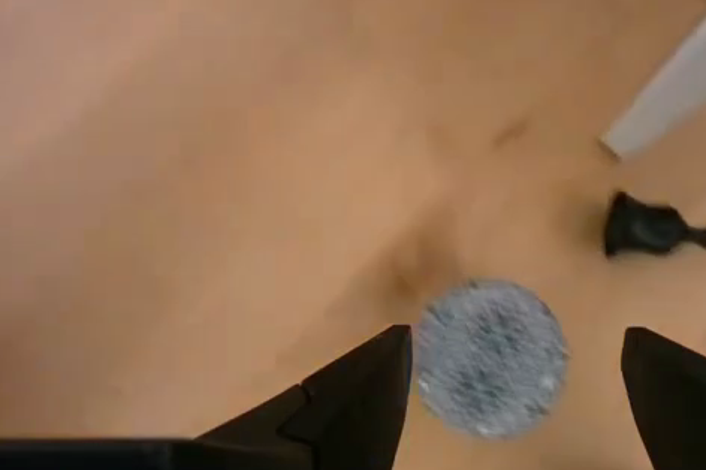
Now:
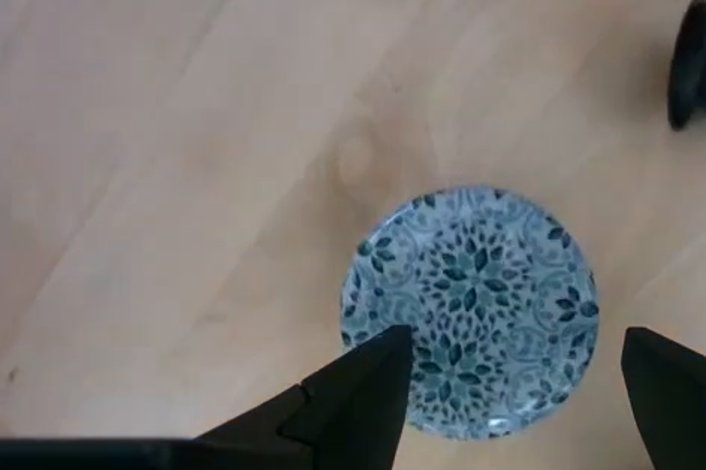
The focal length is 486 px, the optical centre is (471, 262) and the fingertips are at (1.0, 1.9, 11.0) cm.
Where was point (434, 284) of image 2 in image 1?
[474, 334]
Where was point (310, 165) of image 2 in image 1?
[376, 256]
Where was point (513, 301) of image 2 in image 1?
[520, 348]
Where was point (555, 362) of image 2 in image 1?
[542, 387]
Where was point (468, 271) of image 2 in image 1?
[494, 328]
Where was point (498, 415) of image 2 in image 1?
[505, 420]
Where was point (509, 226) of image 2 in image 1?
[517, 305]
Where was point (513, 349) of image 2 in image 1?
[518, 377]
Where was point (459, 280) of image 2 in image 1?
[489, 333]
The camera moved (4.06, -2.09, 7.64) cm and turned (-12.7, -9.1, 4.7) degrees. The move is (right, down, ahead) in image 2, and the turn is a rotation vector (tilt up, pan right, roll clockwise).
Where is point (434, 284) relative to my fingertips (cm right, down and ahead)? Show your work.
Same point in image 1: (474, 334)
Lens distortion: small
Without the rotation = (474, 334) rotated by (12.7, 9.1, -4.7) degrees = (553, 222)
Disparity in x = 553 - 434 = 119 px
Pixels from centre = 553 - 471 = 82 px
Depth = (focal length * move right - pixels from centre * move ahead) / disparity = (486 * 4.06 - 82 * 7.64) / 119 = (1973.16 - 626.48) / 119 = 1346.68 / 119 = 11.3 cm
Right of the camera = (x - centre x) * depth / focal length = (434 - 471) * 11.3 / 486 = -0.9 cm
Down from the camera = (y - centre y) * depth / focal length = (284 - 262) * 11.3 / 486 = 0.5 cm
Offset = (right, down, depth) - fingertips = (-0.9, 0.5, 11.3) - (1.0, 1.9, 11.0) = (-1.9, -1.4, 0.3) cm
Is that point where the fingertips would close? maybe
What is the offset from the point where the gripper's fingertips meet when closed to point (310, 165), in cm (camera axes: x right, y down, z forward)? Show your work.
Same point in image 1: (376, 256)
Lens distortion: small
Without the rotation = (376, 256) rotated by (12.7, 9.1, -4.7) degrees = (449, 152)
Disparity in x = 449 - 310 = 139 px
Pixels from centre = 449 - 471 = -22 px
Depth = (focal length * move right - pixels from centre * move ahead) / disparity = (486 * 4.06 - (-22) * 7.64) / 139 = (1973.16 - (-168.08)) / 139 = 2141.24 / 139 = 15.4 cm
Right of the camera = (x - centre x) * depth / focal length = (310 - 471) * 15.4 / 486 = -5.1 cm
Down from the camera = (y - centre y) * depth / focal length = (165 - 262) * 15.4 / 486 = -3.1 cm
Offset = (right, down, depth) - fingertips = (-5.1, -3.1, 15.4) - (1.0, 1.9, 11.0) = (-6.1, -5.0, 4.4) cm
Is that point where the fingertips would close? no
